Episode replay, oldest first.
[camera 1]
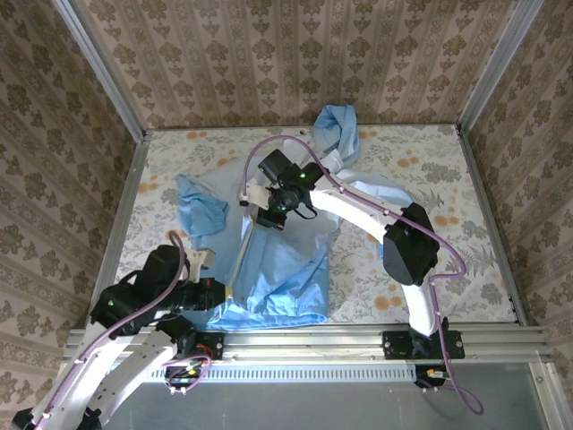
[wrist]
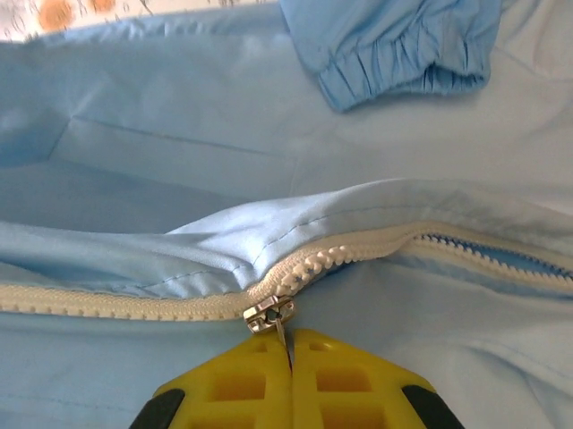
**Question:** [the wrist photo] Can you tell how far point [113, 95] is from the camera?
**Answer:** 22.8 cm.

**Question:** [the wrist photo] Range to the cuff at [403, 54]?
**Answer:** 19.8 cm.

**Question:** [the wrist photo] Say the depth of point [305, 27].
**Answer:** 21.2 cm.

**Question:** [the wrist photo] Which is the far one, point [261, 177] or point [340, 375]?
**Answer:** Point [261, 177].

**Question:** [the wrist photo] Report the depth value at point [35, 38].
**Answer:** 24.8 cm.

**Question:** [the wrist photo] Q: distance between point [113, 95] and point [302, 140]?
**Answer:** 12.9 cm.

